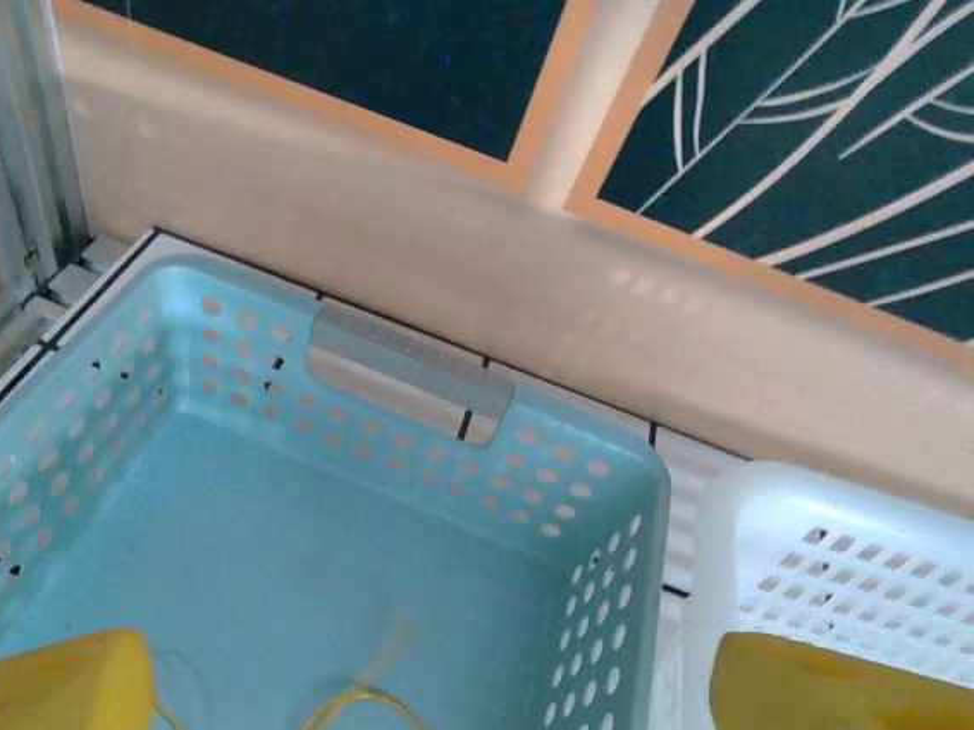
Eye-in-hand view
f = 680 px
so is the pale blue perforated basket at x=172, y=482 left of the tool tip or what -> yep
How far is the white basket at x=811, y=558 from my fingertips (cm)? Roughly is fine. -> 21 cm
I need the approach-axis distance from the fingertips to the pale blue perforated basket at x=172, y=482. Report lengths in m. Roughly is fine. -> 0.18 m
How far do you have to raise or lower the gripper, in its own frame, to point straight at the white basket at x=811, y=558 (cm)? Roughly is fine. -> down: 8 cm
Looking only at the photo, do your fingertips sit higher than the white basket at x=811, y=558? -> nope
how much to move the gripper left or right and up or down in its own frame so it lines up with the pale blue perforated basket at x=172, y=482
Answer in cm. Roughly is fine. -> left: 11 cm, down: 8 cm
